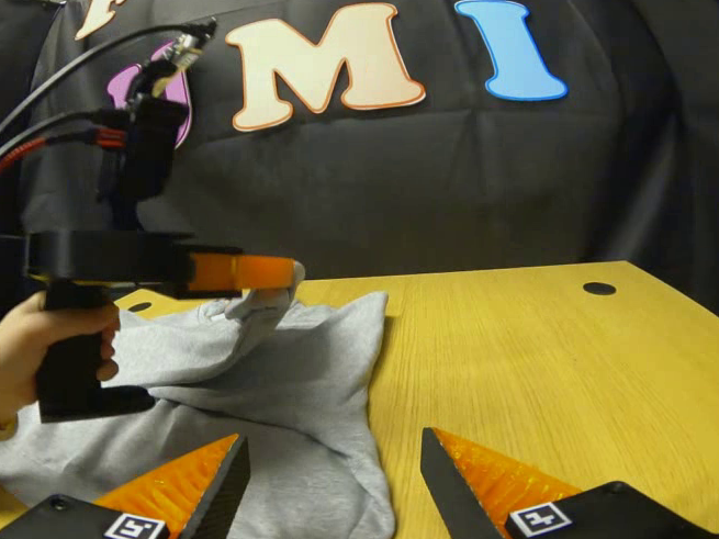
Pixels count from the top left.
estimated 3D distance, the grey garment located at (x=298, y=428) to point (x=217, y=171) ... 23.9 inches
estimated 3D distance, the table located at (x=572, y=373) to point (x=402, y=339) ... 7.8 inches
estimated 3D distance, point (x=261, y=518) to point (x=339, y=285) ... 20.1 inches
estimated 3D distance, point (x=210, y=143) to point (x=290, y=501) ... 28.0 inches
